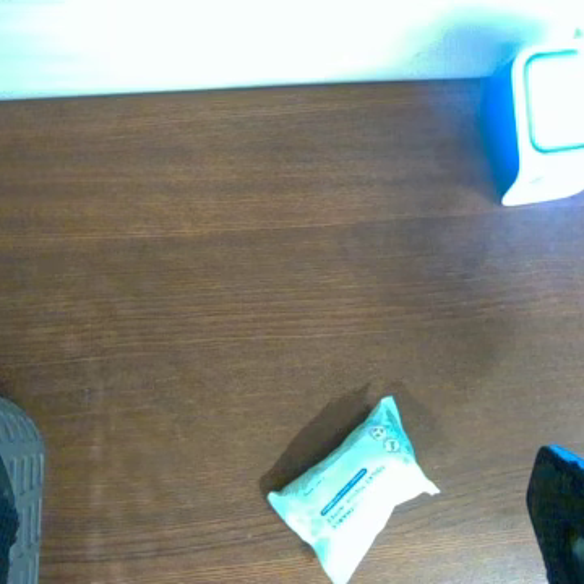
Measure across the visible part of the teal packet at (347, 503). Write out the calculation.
Physical size: about 11.2 cm
Endpoints: (305, 540), (413, 449)
Size in pixels = sqrt((413 - 305)^2 + (540 - 449)^2) = 141 px
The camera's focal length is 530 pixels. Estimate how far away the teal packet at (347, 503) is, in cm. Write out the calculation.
Distance = focal length * physical size / size in pixels = 530 * 11.2 / 141 = 42.1 cm
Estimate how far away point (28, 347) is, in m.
0.45
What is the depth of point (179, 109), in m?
0.51
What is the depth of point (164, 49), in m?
0.46
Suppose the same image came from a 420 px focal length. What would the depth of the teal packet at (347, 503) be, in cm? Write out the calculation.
Distance = focal length * physical size / size in pixels = 420 * 11.2 / 141 = 33.4 cm
